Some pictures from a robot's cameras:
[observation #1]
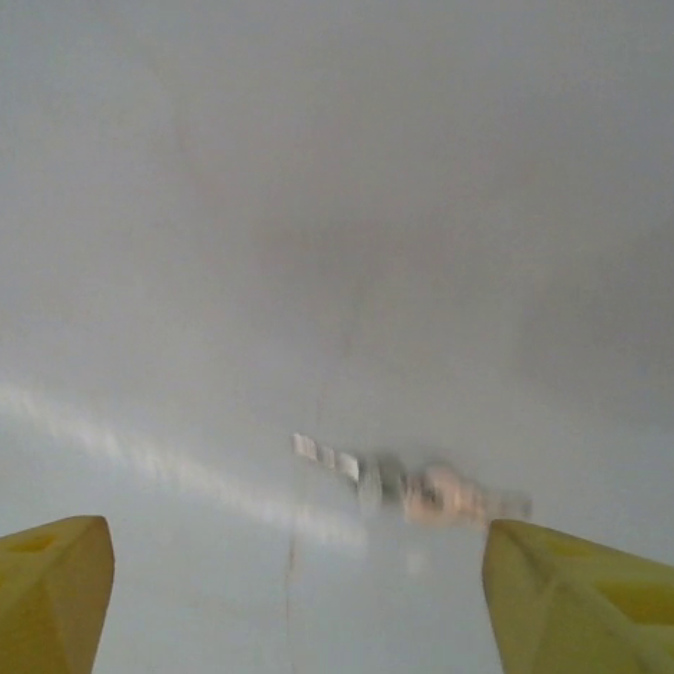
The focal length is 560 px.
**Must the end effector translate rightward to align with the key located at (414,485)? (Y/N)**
Y.

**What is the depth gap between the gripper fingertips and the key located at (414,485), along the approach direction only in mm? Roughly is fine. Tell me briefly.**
79 mm more.

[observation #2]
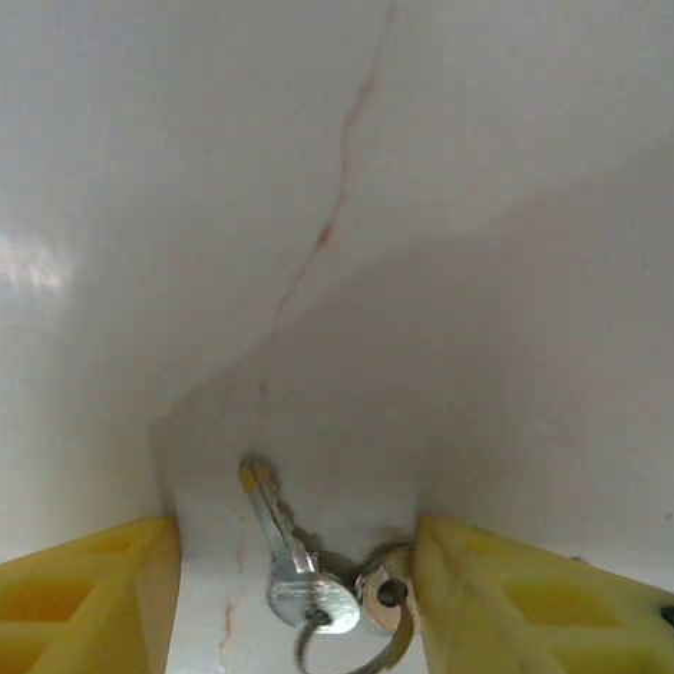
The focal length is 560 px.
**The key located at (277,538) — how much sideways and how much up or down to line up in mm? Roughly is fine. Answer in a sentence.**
Adjust 4 mm to the left and 3 mm up.

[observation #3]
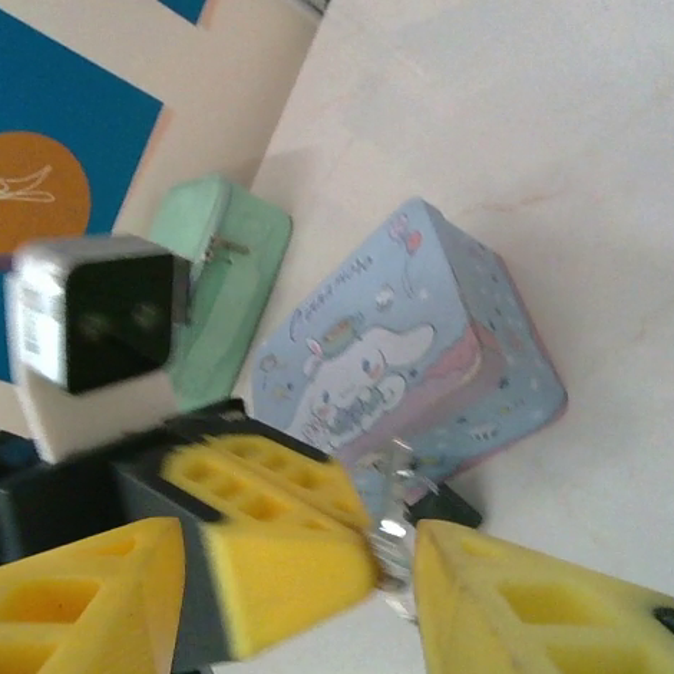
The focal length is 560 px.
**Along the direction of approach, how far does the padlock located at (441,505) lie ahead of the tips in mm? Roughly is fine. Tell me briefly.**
160 mm in the pointing direction.

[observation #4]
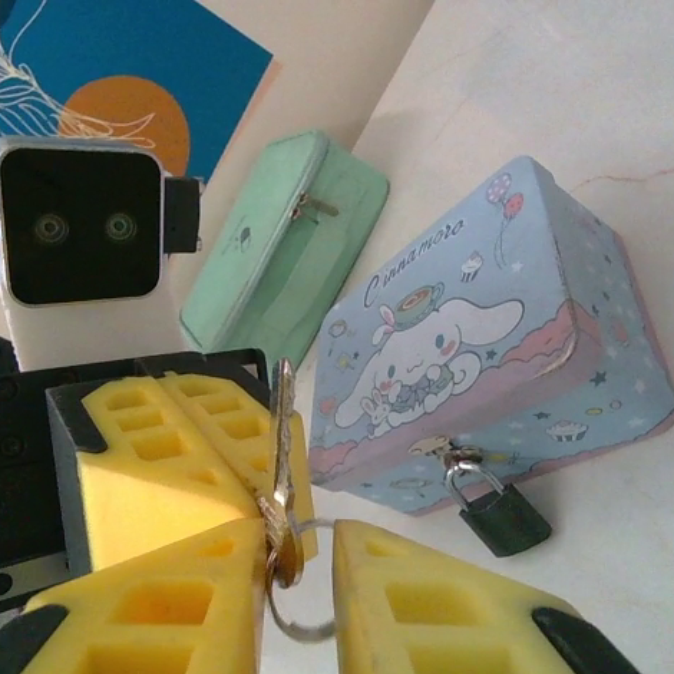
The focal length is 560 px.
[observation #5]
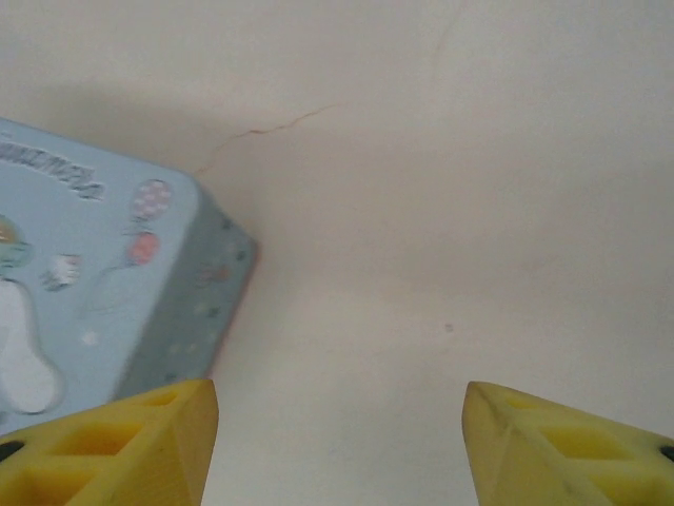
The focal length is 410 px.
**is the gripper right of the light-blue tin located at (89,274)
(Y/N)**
Y.

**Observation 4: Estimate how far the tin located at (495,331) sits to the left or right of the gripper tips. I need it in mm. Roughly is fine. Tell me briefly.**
85 mm to the right, approximately.

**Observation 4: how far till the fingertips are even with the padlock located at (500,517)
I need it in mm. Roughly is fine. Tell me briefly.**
131 mm more.

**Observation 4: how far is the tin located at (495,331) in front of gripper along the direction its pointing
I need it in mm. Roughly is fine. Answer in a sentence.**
I'd say 151 mm.

